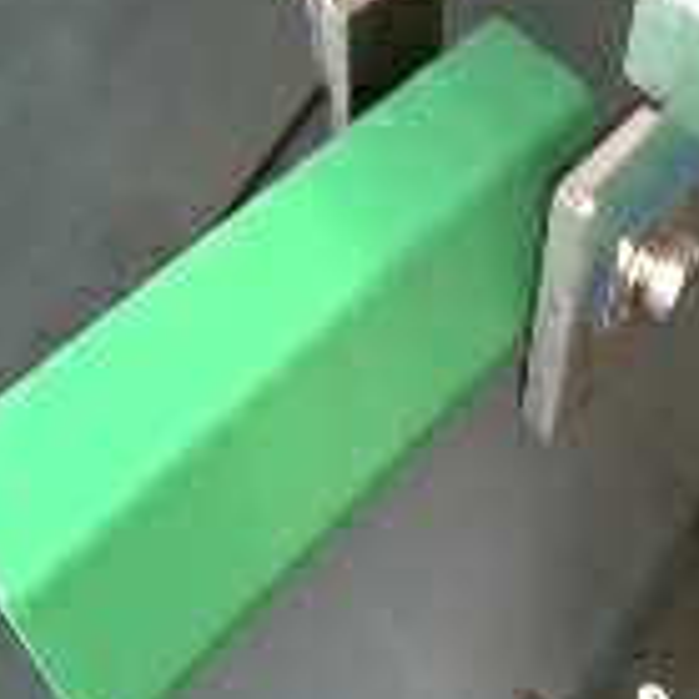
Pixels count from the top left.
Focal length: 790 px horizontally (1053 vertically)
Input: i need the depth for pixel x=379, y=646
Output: 31.8 cm or so.
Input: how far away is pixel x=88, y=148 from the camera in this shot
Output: I'd estimate 39.7 cm.
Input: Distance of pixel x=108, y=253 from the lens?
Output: Maybe 40.5 cm.
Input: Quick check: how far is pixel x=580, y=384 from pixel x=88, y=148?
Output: Approximately 31.5 cm.
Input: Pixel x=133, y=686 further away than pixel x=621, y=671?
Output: No
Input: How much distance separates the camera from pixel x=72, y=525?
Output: 10.2 cm, roughly.
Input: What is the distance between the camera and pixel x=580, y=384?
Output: That's 14.0 cm.
